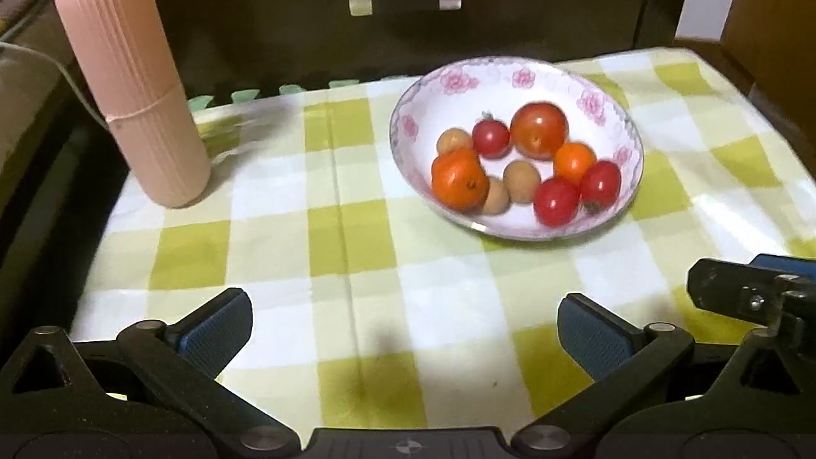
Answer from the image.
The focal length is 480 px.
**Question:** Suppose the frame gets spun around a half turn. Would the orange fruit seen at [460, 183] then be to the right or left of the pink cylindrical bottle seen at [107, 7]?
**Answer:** left

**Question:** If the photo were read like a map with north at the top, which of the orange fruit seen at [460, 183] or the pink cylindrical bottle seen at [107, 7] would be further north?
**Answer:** the pink cylindrical bottle

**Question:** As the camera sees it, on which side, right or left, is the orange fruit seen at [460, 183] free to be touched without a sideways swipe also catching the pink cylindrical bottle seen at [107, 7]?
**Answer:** right

